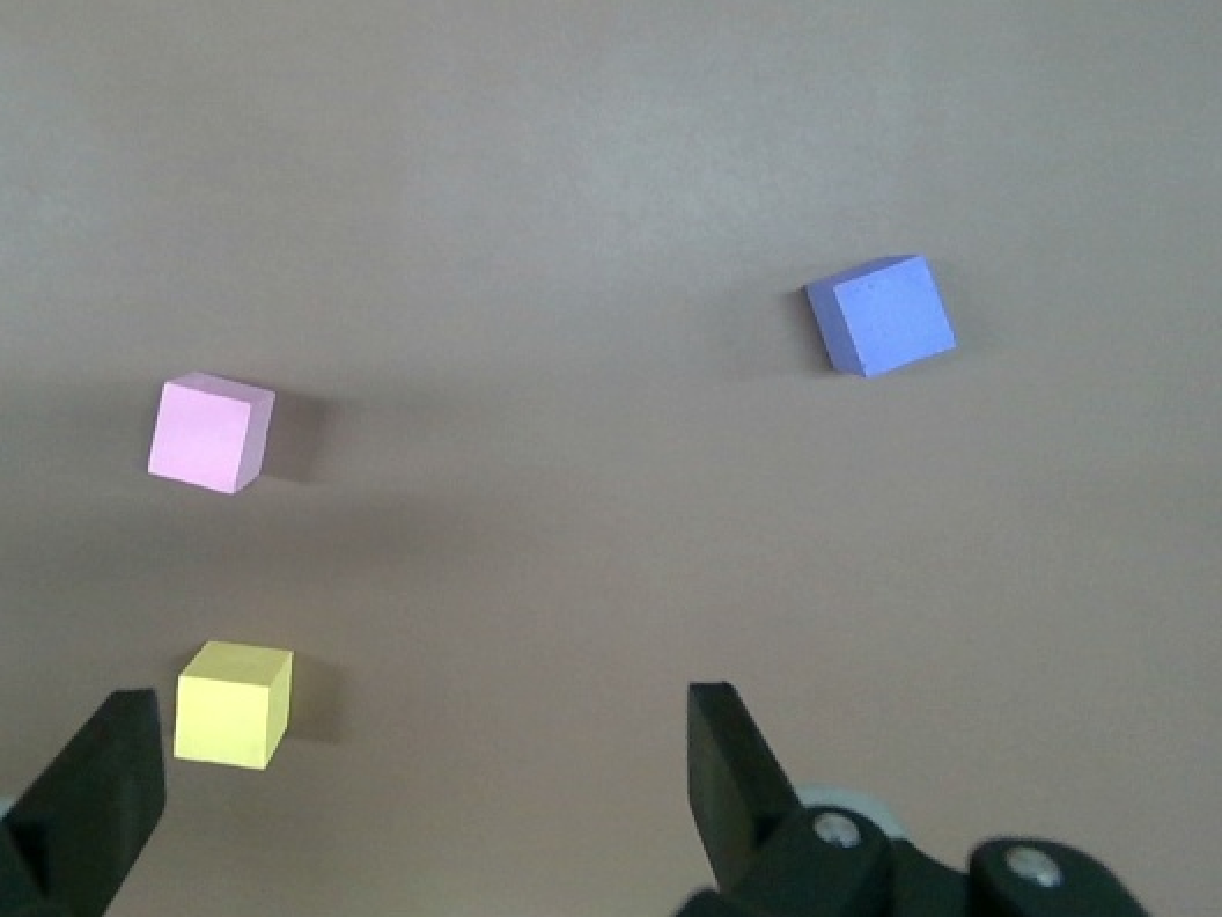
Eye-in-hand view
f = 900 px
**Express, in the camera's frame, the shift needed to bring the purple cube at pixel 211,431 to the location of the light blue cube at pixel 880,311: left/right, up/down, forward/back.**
16.4 inches to the right / 3.0 inches up / 0.9 inches back

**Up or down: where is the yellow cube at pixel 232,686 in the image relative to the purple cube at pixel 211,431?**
Down

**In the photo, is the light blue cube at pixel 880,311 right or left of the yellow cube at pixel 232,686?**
Right

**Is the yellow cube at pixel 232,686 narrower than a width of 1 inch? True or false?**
False

